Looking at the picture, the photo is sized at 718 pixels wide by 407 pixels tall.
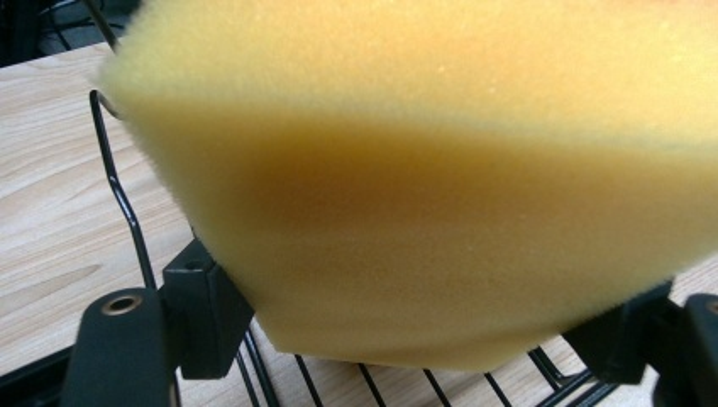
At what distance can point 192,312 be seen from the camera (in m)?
0.07

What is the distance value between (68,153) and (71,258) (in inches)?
2.76

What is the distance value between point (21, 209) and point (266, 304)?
20.0 centimetres

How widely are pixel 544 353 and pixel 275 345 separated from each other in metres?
0.12

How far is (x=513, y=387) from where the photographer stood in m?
0.15

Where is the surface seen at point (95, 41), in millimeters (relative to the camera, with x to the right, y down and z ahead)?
(-940, -578, 1299)

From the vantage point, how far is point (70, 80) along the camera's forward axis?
0.24 metres

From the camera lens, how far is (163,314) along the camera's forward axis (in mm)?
64

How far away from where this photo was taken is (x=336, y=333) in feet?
0.26

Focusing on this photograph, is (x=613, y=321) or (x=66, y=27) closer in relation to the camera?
(x=613, y=321)

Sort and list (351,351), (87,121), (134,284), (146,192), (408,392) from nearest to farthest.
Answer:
(351,351)
(408,392)
(134,284)
(146,192)
(87,121)

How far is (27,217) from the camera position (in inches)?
7.39

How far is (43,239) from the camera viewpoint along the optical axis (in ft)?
0.59

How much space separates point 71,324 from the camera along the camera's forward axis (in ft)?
0.53

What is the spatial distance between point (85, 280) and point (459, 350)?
0.17 metres

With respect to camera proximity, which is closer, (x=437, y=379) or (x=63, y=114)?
(x=437, y=379)

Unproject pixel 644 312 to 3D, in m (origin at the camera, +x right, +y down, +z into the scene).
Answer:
(0.052, 0.020, 0.067)

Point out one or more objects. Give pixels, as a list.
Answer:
- yellow sponge (407, 185)
